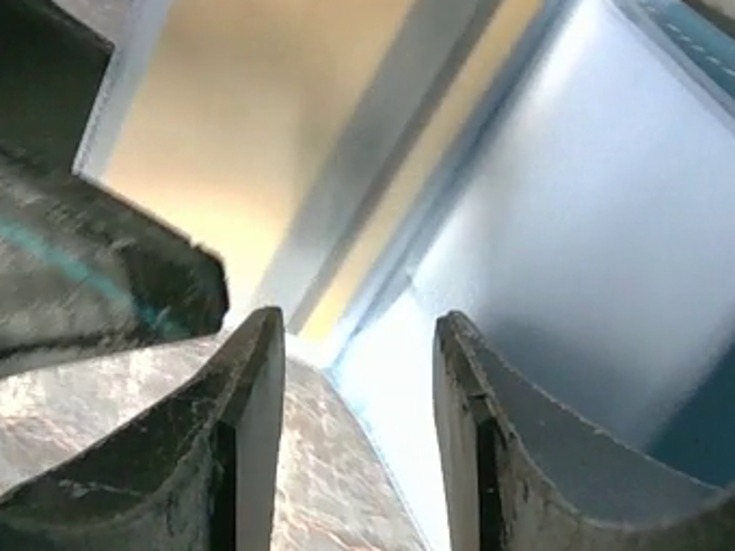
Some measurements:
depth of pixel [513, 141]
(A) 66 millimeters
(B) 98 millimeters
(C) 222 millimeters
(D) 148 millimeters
D
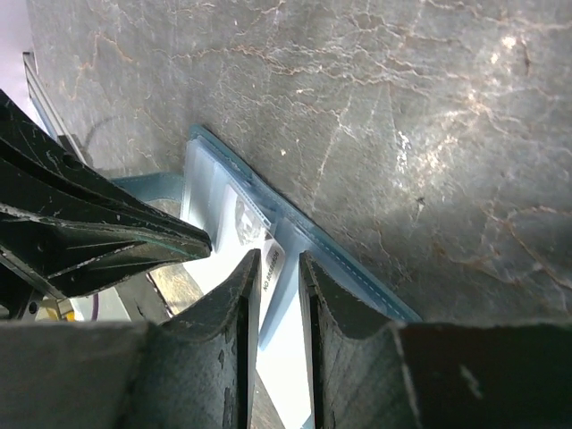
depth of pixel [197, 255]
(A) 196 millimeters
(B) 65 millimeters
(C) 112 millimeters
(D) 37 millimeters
A
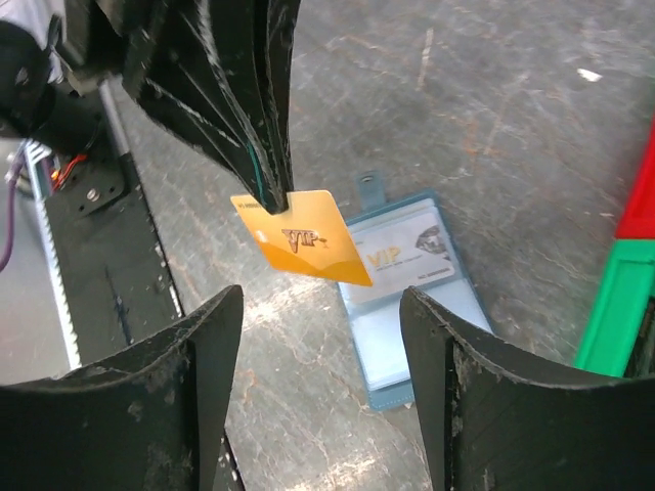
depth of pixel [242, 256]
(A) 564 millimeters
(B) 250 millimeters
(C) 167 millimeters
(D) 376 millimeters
D
